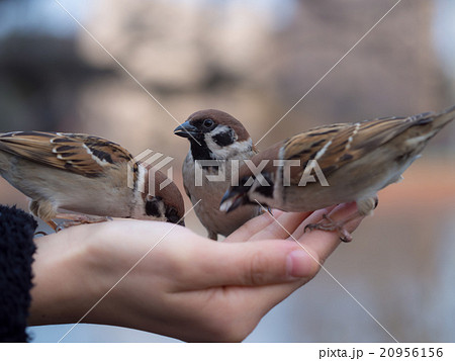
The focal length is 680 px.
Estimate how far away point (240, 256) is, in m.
0.257
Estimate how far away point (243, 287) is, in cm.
26.8
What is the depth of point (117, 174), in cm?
34.2
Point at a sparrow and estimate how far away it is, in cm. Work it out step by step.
Position in the image: (222, 163)
Opposite edges: (210, 109), (216, 239)
Apparent size = sqrt((216 - 210)^2 + (239 - 109)^2) = 130 px
True size: about 6.5 cm
Distance from the camera = focal length * true size / apparent size = 680 * 6.5 / 130 = 34.0 cm
